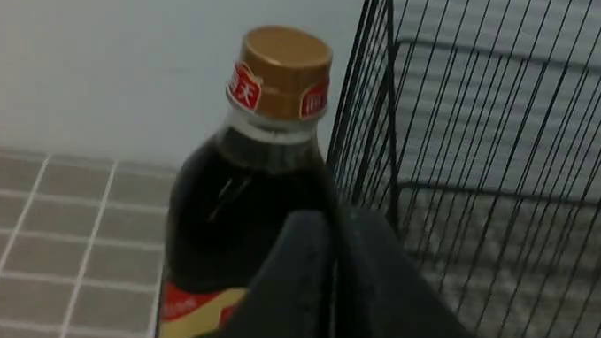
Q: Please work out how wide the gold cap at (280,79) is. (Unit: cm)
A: 3.3 cm
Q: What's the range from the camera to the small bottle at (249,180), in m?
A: 0.290 m
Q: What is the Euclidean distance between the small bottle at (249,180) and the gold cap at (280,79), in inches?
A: 1.7 in
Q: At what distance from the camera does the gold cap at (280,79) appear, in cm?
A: 27.3 cm
